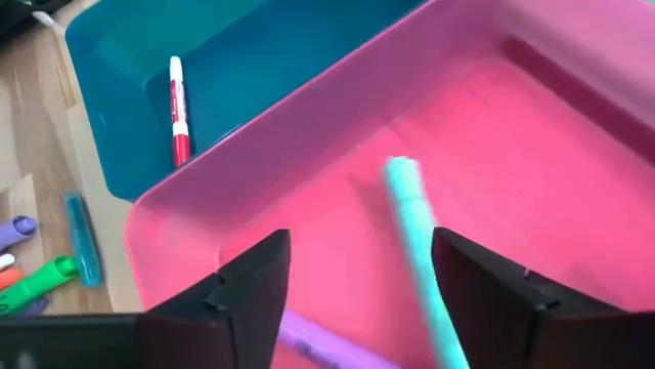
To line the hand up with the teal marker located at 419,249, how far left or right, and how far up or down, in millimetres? 36mm right and 42mm down.
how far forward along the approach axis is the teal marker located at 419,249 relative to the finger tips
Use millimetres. 62mm.
